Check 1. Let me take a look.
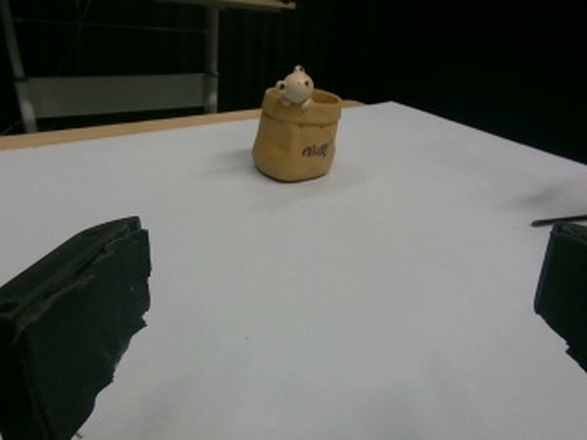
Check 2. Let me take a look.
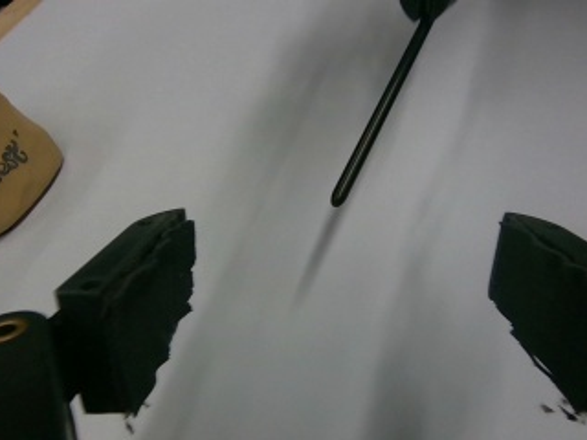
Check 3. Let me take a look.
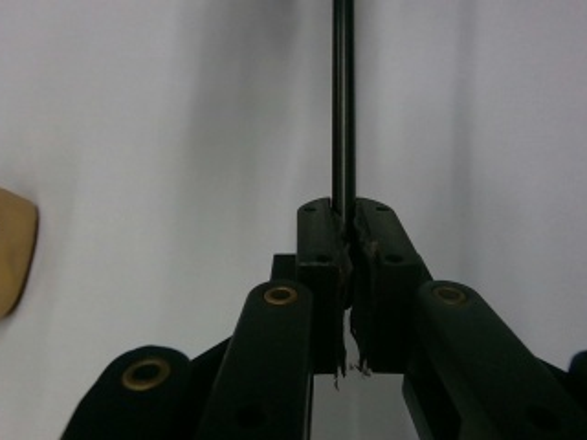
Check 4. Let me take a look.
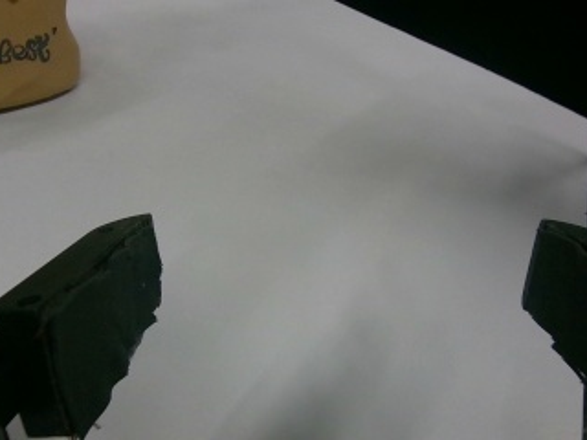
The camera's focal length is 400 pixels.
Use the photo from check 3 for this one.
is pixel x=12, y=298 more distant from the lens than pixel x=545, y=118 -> yes
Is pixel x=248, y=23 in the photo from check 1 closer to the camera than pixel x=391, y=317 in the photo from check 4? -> no
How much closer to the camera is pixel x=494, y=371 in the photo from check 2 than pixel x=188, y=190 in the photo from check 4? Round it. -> 6cm
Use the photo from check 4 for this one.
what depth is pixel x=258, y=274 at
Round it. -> 18cm
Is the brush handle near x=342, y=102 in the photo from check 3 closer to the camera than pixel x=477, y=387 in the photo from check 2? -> yes
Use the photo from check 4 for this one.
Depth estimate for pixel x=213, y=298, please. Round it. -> 16cm
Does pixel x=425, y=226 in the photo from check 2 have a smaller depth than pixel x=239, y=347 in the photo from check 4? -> no
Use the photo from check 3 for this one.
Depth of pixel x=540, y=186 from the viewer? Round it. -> 12cm
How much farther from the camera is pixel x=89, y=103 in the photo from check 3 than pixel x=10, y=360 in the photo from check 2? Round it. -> 19cm
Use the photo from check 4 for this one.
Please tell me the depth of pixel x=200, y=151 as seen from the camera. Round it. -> 23cm
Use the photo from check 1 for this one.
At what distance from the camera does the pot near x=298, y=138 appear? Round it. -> 37cm
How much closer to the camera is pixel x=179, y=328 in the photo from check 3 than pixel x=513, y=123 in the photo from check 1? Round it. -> 68cm
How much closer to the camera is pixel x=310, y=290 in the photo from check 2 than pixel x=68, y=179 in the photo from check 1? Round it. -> 17cm
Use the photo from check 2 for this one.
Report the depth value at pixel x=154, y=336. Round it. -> 8cm
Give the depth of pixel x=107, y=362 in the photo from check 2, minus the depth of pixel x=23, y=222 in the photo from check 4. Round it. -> -10cm
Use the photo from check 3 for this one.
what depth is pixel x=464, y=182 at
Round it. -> 13cm
